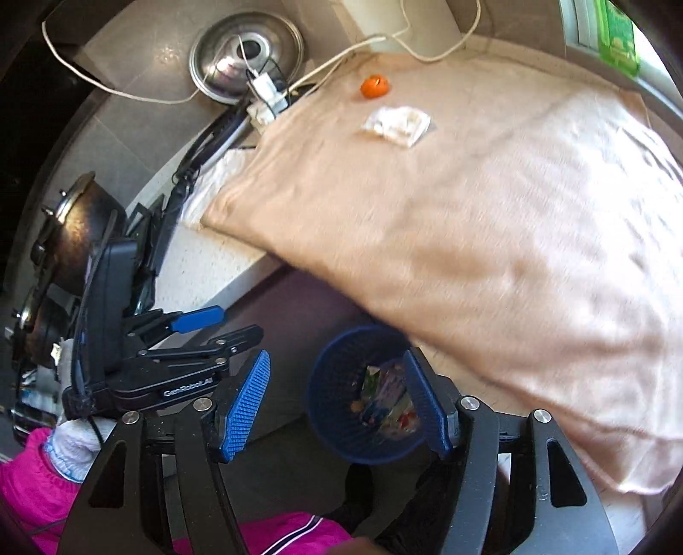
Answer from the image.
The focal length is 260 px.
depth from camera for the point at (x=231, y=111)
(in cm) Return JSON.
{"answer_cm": 49}
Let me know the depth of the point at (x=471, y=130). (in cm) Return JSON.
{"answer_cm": 22}
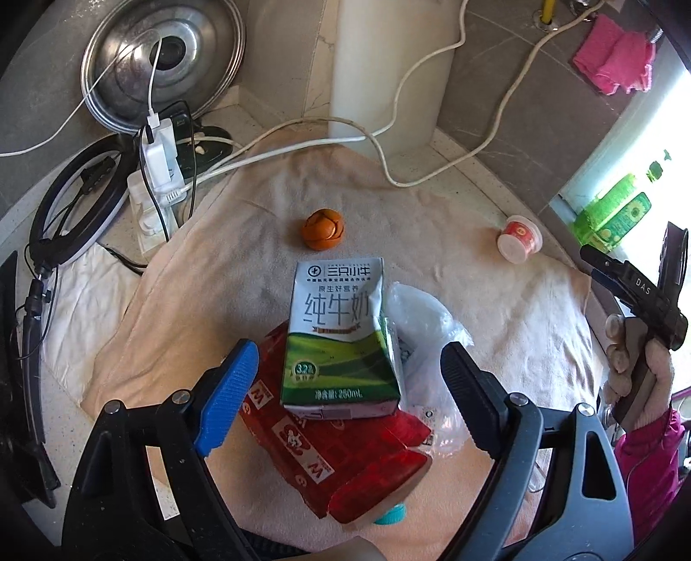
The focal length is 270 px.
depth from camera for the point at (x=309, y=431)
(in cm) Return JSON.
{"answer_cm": 16}
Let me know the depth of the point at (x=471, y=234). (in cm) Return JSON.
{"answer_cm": 37}
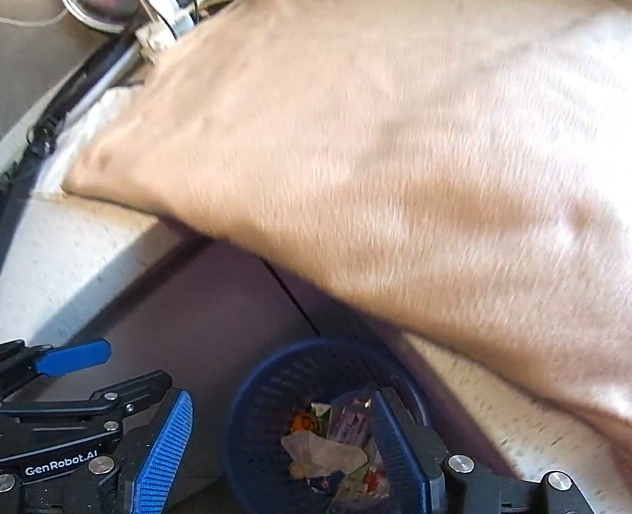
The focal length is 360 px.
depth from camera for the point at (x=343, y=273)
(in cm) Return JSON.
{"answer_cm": 15}
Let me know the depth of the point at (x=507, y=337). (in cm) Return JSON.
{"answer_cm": 11}
